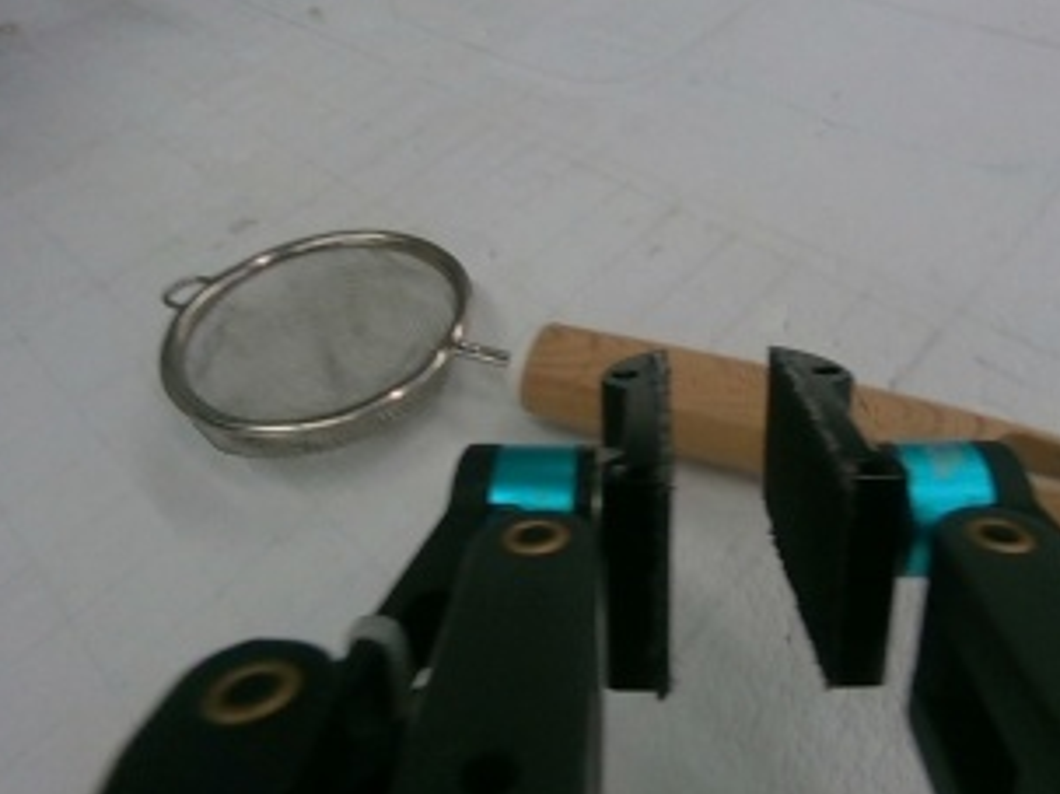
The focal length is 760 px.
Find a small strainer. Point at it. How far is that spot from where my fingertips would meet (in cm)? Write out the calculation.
Where the fingertips would meet: pixel (699, 431), depth ≈ 11.2 cm
Small strainer: pixel (313, 344), depth ≈ 19.4 cm
Forward = object depth − fingertip depth = 19.4 − 11.2 = 8.2 cm
Right of the fingertips ≈ -9.2 cm
Down from the fingertips ≈ -1.7 cm
Straight-line distance = √(forward² + right² + down²) = √(8.2² + (-9.2)² + (-1.7)²) = 12.4 cm
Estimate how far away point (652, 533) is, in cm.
7.7
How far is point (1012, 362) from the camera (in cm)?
16.5
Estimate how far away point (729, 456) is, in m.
0.147
